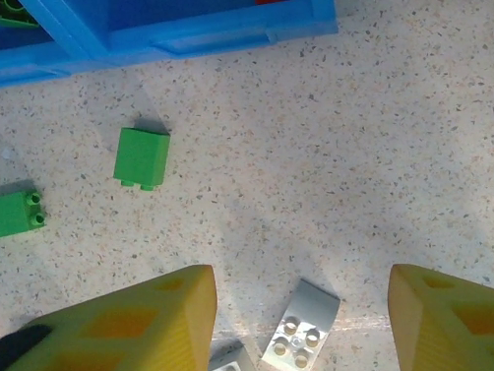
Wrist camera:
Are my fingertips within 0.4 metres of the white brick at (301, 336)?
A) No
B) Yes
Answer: B)
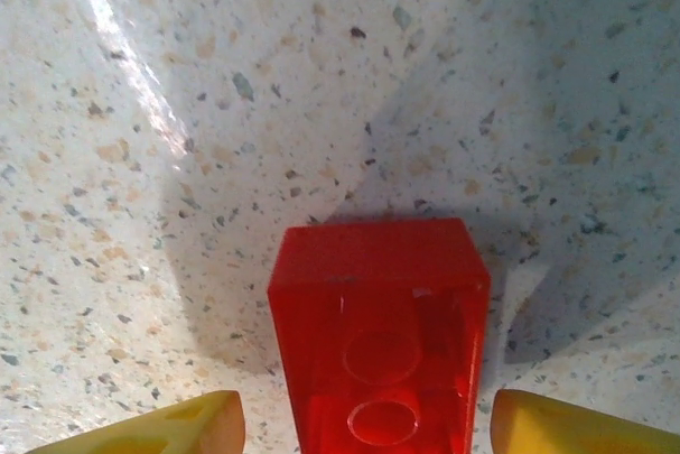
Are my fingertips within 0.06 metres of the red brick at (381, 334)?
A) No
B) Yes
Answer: B)
